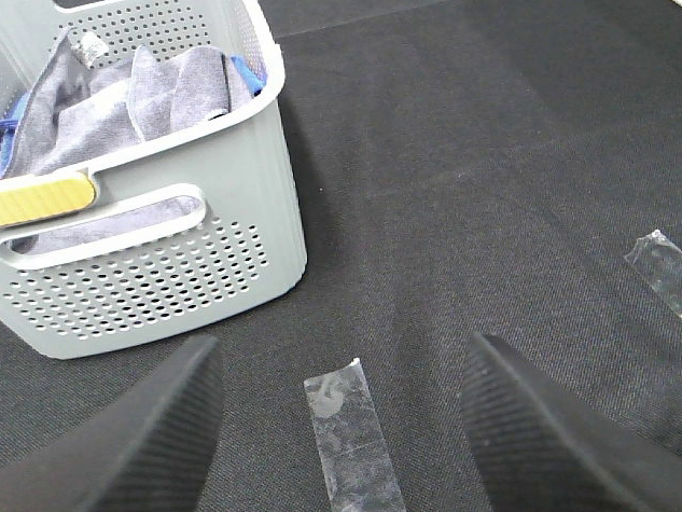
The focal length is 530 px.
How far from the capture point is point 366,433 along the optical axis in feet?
1.213

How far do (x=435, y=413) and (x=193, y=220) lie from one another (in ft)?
0.686

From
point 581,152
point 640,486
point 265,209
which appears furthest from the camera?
point 581,152

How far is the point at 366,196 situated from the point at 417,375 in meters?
0.187

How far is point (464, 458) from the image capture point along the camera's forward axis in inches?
13.92

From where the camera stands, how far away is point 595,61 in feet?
1.969

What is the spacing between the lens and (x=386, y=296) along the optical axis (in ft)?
1.427

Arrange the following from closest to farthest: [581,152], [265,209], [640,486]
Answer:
[640,486]
[265,209]
[581,152]

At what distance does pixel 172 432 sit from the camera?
0.298 ft

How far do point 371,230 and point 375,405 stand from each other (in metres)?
0.163

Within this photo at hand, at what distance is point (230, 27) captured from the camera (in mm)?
570

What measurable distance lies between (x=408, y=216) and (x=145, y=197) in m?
0.250

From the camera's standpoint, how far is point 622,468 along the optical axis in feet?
0.230

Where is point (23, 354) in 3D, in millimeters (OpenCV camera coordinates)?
(-257, 79, 438)

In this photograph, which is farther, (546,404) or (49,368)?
(49,368)

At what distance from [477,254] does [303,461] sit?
8.51 inches

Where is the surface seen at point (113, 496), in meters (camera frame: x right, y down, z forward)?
(-0.028, 0.029, 0.067)

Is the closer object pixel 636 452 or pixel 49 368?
pixel 636 452

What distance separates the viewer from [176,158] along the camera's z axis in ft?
0.976

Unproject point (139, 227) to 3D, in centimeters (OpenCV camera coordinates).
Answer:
(-13.1, -1.8, 34.7)

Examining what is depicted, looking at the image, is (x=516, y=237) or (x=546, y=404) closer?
(x=546, y=404)

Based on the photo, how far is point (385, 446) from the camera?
36.4cm

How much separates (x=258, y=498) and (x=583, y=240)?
32.2 centimetres
